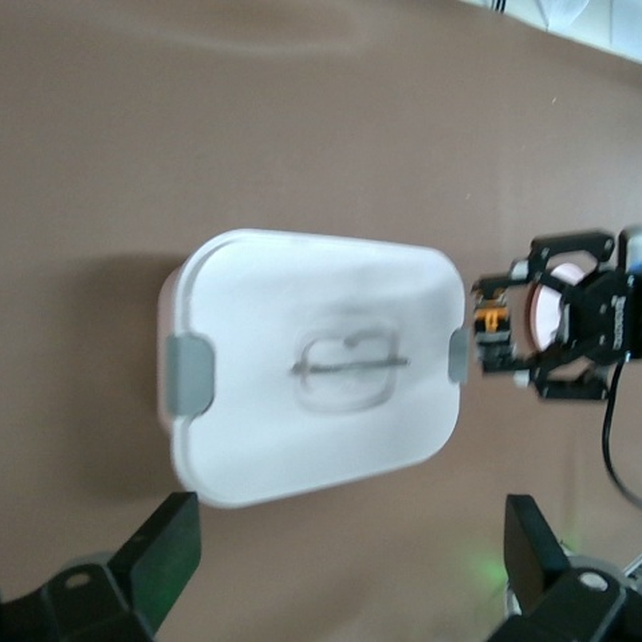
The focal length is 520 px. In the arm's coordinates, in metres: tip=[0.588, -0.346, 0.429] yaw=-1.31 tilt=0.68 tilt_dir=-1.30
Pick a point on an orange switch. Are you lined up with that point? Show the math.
Orange switch: pixel (490, 323)
Going straight down, the gripper lands at: (92, 367)
Offset right in the picture ≈ 0.262 m
Offset up in the picture ≈ 0.039 m
Picture right, in the arm's axes = (cos(yaw), sin(yaw)) = (cos(-1.31), sin(-1.31)) = (0.258, -0.966)
Picture up, in the arm's axes = (-sin(yaw), cos(yaw)) = (0.966, 0.258)
Move = offset right * picture right + offset up * picture up = 0.262 * (0.258, -0.966) + 0.039 * (0.966, 0.258) = (0.105, -0.243) m
Goal = tip + move = (0.588, -0.346) + (0.105, -0.243) = (0.693, -0.589) m
Distance to move = sqrt(0.105^2 + (-0.243)^2) = 0.265 m
Lined up (within 0.02 m)? 0.265 >= 0.02, so no
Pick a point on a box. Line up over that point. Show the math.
Box: pixel (314, 281)
Going straight down, the gripper lands at: (92, 367)
Offset right in the picture ≈ 0.158 m
Offset up in the picture ≈ 0.078 m
Picture right, in the arm's axes = (cos(yaw), sin(yaw)) = (cos(-1.31), sin(-1.31)) = (0.258, -0.966)
Picture up, in the arm's axes = (-sin(yaw), cos(yaw)) = (0.966, 0.258)
Move = offset right * picture right + offset up * picture up = 0.158 * (0.258, -0.966) + 0.078 * (0.966, 0.258) = (0.116, -0.133) m
Goal = tip + move = (0.588, -0.346) + (0.116, -0.133) = (0.704, -0.479) m
Distance to move = sqrt(0.116^2 + (-0.133)^2) = 0.176 m
Lined up to begin with (within 0.02 m)? 0.176 >= 0.02, so no
